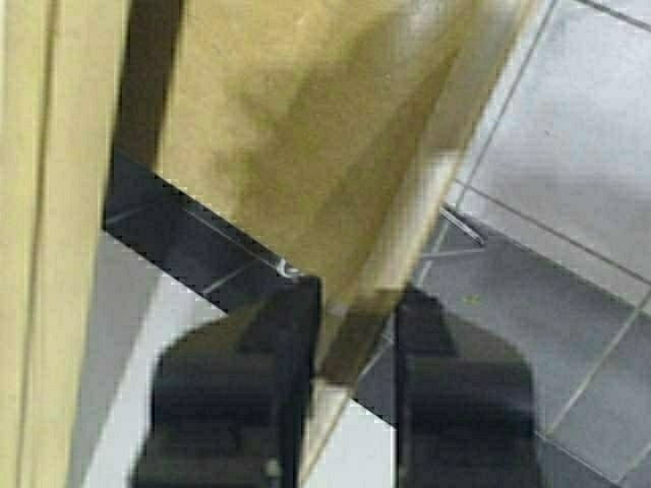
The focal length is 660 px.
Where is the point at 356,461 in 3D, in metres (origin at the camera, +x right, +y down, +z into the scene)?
(0.004, 0.308, 0.855)

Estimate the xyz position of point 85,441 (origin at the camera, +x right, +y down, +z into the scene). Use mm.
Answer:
(-301, 243, 733)

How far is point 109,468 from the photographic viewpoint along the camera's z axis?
716 millimetres

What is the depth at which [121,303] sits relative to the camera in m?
0.935

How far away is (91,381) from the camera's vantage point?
801 mm

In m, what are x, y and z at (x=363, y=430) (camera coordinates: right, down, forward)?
(0.014, 0.283, 0.902)

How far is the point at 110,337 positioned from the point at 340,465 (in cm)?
34.9

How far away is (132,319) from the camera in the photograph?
3.005ft

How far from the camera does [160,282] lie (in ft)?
3.287

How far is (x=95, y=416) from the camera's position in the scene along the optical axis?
76.4 cm

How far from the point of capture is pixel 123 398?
0.799 meters

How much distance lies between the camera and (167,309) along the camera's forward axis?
95.9 cm

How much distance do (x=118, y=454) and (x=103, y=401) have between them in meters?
0.080

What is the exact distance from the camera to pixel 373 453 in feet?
2.870
